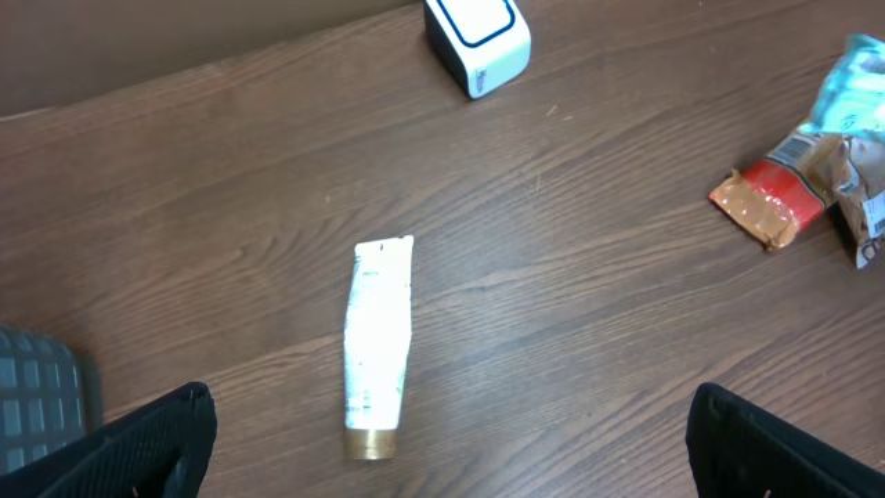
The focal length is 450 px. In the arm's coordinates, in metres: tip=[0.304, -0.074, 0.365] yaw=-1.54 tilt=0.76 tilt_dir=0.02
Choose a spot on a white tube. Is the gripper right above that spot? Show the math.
White tube: pixel (379, 305)
Going straight down, the gripper lands at: (437, 394)
Gap right in the image ≈ -0.059 m
Gap up in the image ≈ 0.085 m
Image right, in the arm's axes = (cos(yaw), sin(yaw)) = (cos(-1.54), sin(-1.54)) = (0.031, -1.000)
Image up, in the arm's axes = (-sin(yaw), cos(yaw)) = (1.000, 0.031)
Move = gap right × image right + gap up × image up = -0.059 × (0.031, -1.000) + 0.085 × (1.000, 0.031) = (0.083, 0.062) m
Target = tip + move = (0.304, -0.074) + (0.083, 0.062) = (0.387, -0.012) m
Length of the move = √(0.083² + 0.062²) = 0.104 m
Lined up (within 0.02 m)? 0.104 ≥ 0.02, so no
